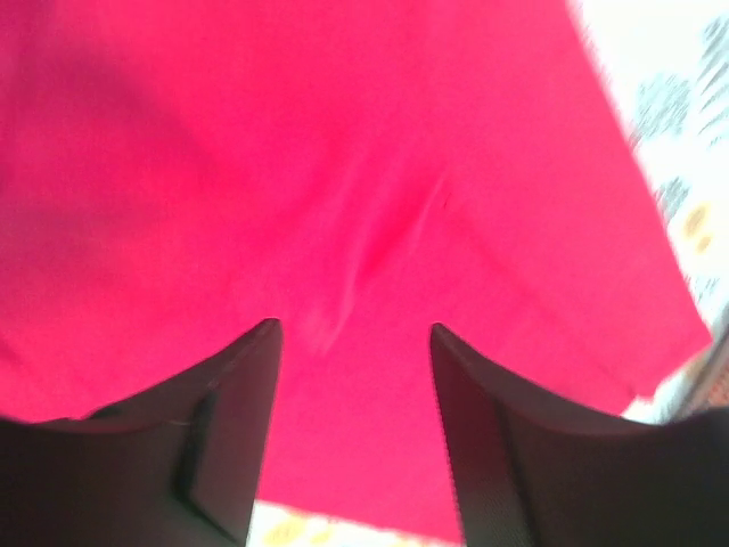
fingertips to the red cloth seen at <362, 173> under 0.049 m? no
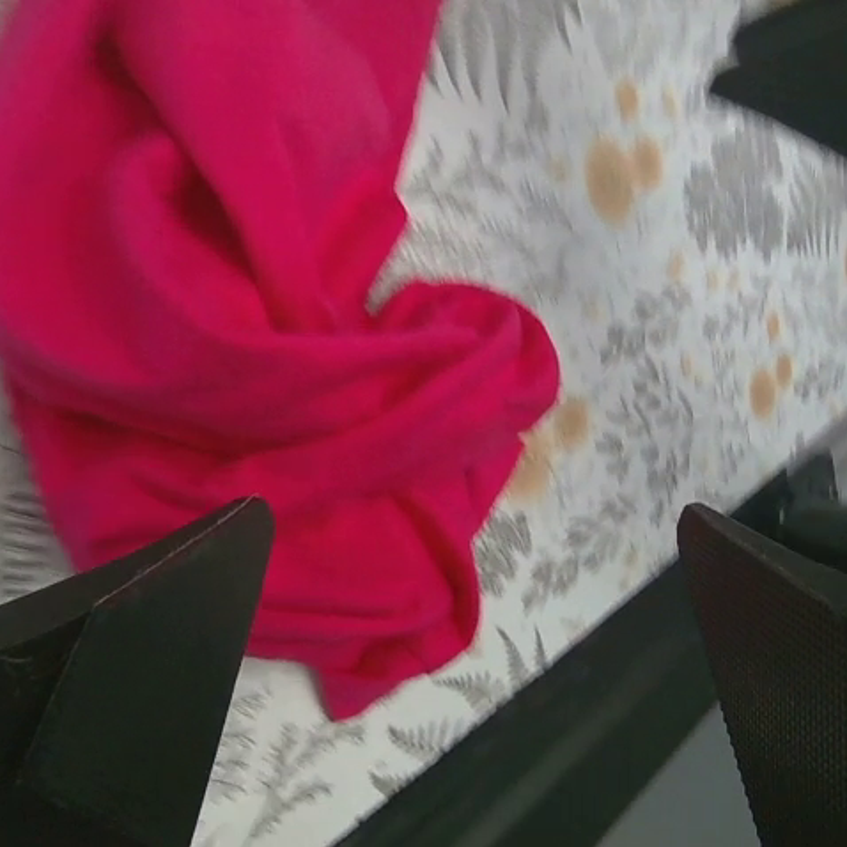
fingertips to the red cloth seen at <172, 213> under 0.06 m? no
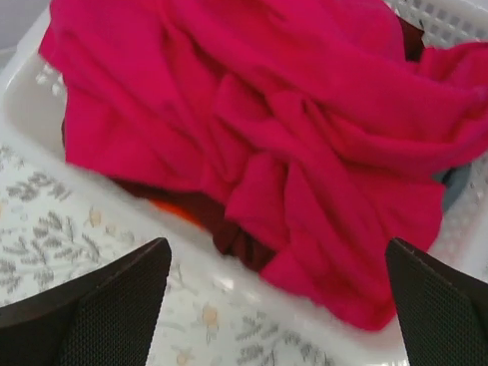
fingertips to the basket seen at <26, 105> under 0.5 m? yes
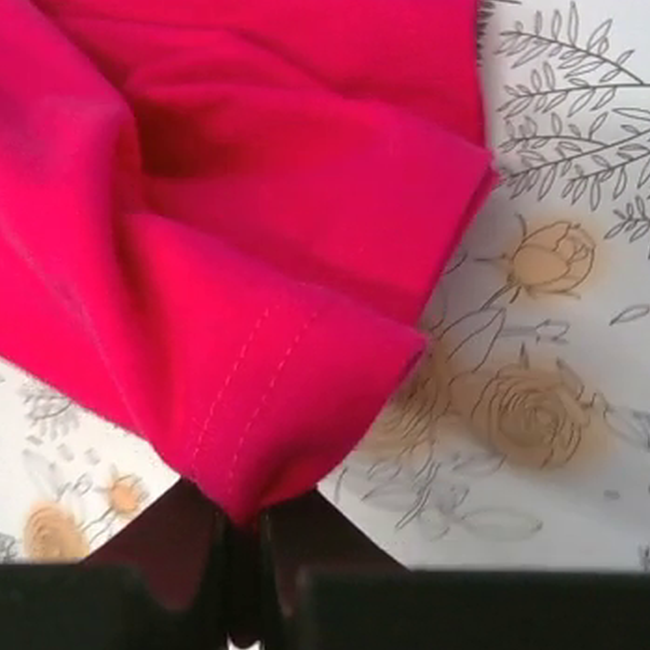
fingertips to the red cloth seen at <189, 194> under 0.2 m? yes
